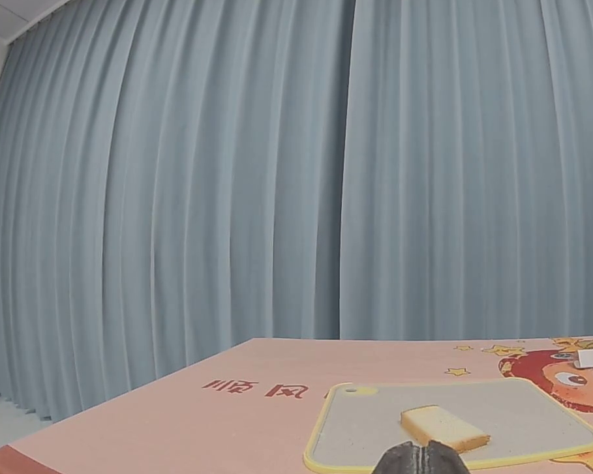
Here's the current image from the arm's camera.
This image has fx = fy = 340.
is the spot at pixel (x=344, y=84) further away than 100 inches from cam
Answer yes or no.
No.
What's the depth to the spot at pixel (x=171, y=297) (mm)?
1520 millimeters.
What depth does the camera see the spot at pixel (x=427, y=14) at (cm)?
124.0 centimeters.
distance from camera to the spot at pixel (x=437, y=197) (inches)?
45.2 inches.
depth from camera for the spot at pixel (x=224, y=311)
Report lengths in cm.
140.9 centimeters.
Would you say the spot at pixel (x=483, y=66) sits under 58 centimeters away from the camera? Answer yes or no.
No.
